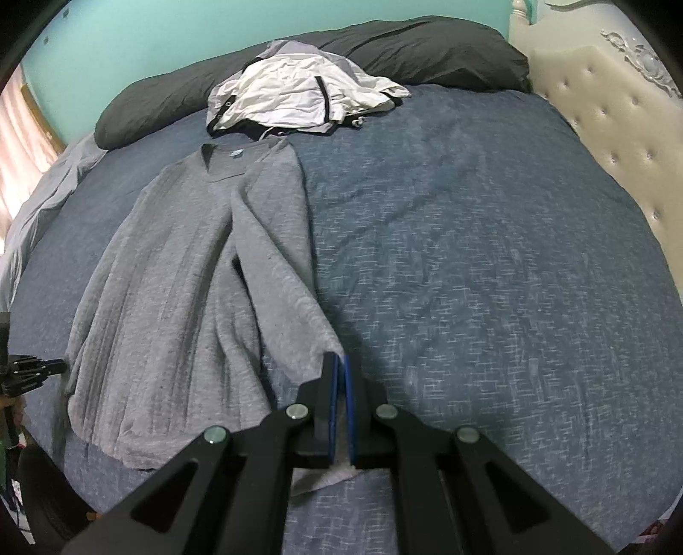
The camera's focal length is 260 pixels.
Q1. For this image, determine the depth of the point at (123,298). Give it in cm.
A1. About 29.7 centimetres.

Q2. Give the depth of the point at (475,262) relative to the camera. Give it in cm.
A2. 28.0 centimetres or so.

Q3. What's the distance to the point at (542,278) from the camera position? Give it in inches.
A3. Roughly 10.0 inches.

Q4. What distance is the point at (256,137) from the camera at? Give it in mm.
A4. Approximately 514 millimetres.

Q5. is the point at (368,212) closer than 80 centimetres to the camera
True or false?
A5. True

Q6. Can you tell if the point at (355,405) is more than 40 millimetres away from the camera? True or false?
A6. True

